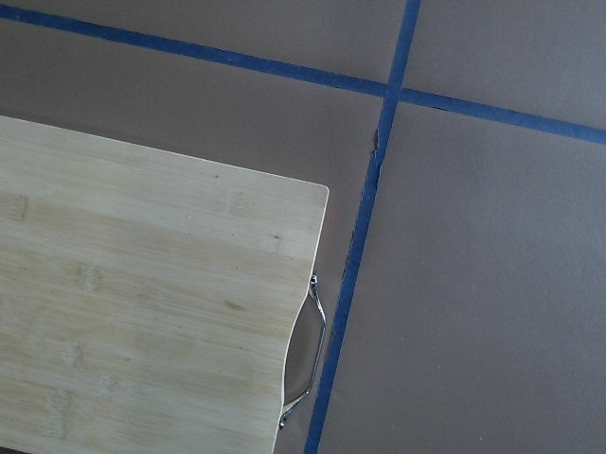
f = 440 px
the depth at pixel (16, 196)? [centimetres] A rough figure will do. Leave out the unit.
32
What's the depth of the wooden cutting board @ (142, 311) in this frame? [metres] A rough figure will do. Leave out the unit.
0.33
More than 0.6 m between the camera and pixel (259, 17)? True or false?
False.
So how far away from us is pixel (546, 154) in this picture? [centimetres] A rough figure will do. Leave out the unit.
33
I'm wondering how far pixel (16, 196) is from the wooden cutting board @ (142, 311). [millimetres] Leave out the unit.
127
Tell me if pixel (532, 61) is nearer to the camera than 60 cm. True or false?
True.
